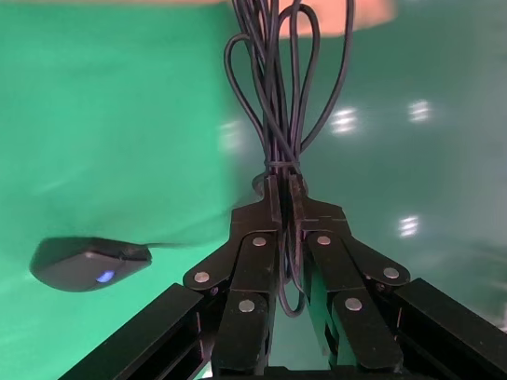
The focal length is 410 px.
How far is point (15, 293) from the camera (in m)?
0.34
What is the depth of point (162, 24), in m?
0.39
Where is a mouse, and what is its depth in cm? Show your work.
Position in the image: (89, 264)
Endpoints: (30, 264), (149, 264)
Apparent size = 149 − 30 = 119 px
True size ≈ 10.6 cm
Distance from the camera = focal length × true size / apparent size = 410 × 10.6 / 119 = 36.5 cm
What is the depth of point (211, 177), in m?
0.45
